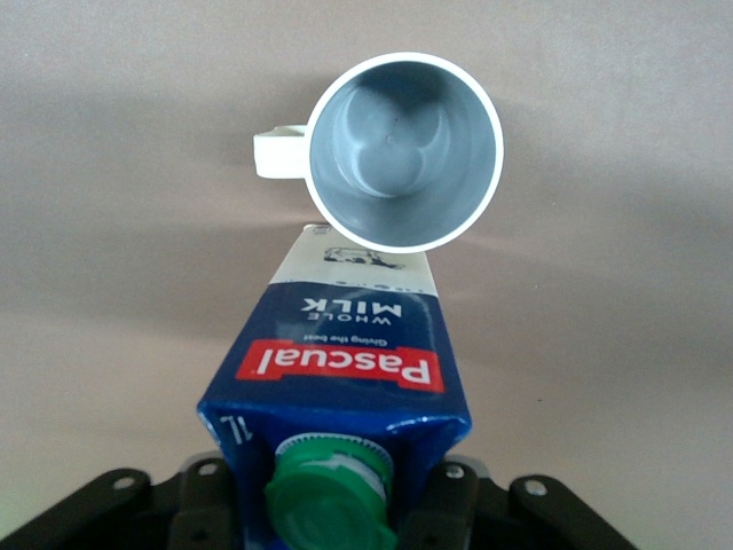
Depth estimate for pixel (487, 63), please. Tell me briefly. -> The camera sees pixel (487, 63) at a depth of 256 millimetres.
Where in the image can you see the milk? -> (344, 367)
